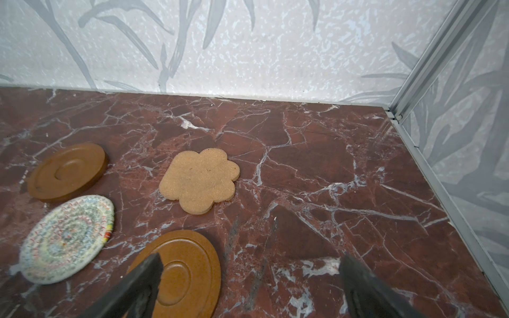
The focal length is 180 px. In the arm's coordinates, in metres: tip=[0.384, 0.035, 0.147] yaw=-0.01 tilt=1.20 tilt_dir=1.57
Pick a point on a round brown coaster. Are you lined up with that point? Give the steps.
Round brown coaster: pixel (73, 169)
Where the gripper would land if lowered straight down: (248, 298)
Offset right in the image ≈ -0.295 m
Offset up in the image ≈ 0.170 m
Image right, in the arm's axes = (cos(yaw), sin(yaw)) = (cos(-0.01), sin(-0.01)) = (1.000, -0.010)
Image up, in the arm's axes = (-sin(yaw), cos(yaw)) = (0.010, 1.000)
Move = offset right × image right + offset up × image up = -0.295 × (1.000, -0.010) + 0.170 × (0.010, 1.000) = (-0.293, 0.173) m
New position = tip + move = (0.384, 0.035) + (-0.293, 0.173) = (0.091, 0.208) m
Length of the move = √((-0.293)² + 0.173²) = 0.340 m
Lined up (within 0.02 m)? 0.340 ≥ 0.02, so no
